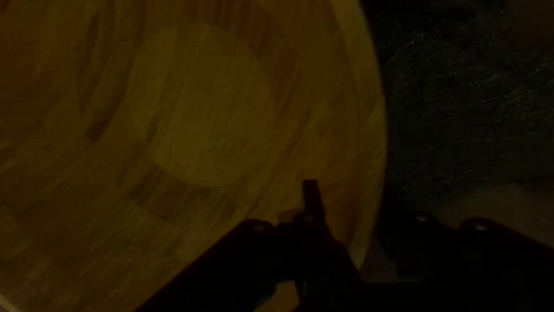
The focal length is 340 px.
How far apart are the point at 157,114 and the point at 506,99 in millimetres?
260

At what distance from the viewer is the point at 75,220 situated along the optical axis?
9.94 inches

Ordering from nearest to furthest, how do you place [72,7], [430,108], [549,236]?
[72,7] → [430,108] → [549,236]

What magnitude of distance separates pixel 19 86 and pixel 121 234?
0.121m

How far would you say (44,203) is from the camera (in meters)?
0.243

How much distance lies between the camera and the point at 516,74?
0.795 ft

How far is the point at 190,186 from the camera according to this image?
27.9 cm

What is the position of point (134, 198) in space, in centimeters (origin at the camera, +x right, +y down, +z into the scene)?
(-11.3, 3.4, 27.5)

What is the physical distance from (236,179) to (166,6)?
129 mm

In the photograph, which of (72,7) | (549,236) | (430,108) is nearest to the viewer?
(72,7)

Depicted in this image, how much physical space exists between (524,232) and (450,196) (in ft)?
0.298

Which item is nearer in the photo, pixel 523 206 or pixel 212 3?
pixel 212 3

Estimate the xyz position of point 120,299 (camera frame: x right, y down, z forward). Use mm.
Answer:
(-106, 97, 236)

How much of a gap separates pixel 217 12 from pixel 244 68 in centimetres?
3.9

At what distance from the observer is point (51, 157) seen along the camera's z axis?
0.817 ft

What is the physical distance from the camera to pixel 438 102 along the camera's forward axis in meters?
0.257

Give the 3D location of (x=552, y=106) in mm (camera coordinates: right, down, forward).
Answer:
(204, -37, 252)

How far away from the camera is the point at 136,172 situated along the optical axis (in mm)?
277

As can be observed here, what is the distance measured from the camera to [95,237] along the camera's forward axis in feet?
0.836

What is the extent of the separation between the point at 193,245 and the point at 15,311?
109 mm

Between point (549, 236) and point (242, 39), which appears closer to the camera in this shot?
point (242, 39)

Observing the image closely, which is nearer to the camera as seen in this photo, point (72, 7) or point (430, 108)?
point (72, 7)

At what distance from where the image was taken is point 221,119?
0.258m
